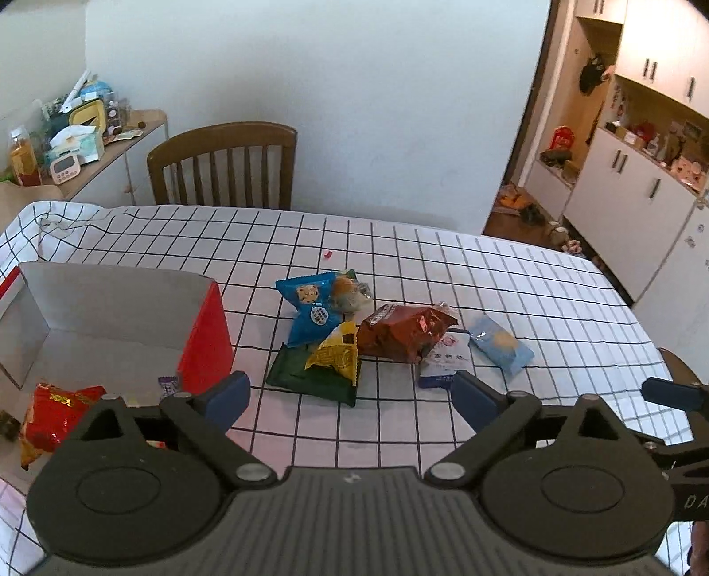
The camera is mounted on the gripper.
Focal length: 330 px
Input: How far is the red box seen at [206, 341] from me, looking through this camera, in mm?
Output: 242 millimetres
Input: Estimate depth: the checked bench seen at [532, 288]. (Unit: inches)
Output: 19 inches
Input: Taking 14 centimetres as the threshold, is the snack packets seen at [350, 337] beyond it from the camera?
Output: yep
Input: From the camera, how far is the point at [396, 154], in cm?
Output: 110 centimetres
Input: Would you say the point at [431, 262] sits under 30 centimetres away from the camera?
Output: nope
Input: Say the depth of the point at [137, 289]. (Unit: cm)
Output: 27 centimetres
